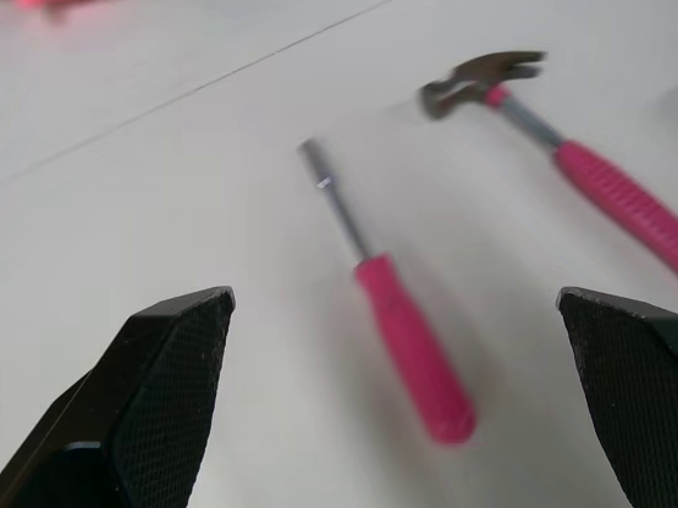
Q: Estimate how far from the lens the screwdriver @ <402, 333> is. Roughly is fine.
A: roughly 0.19 meters
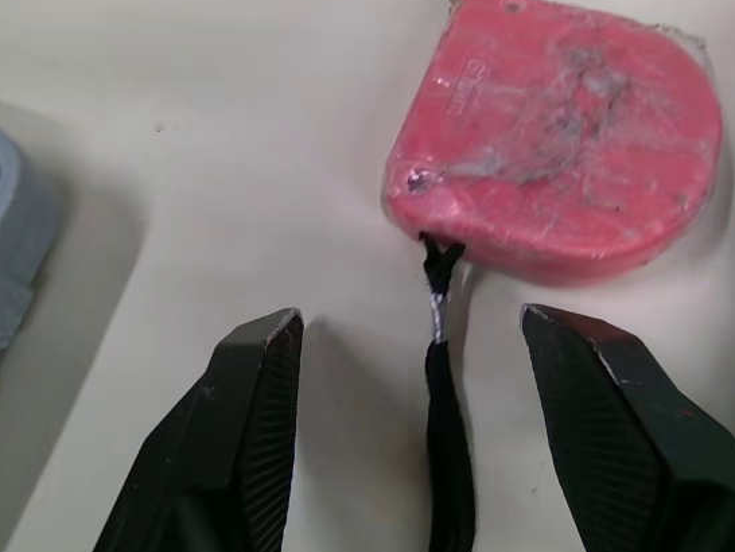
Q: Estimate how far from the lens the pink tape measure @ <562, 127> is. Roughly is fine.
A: roughly 0.10 meters
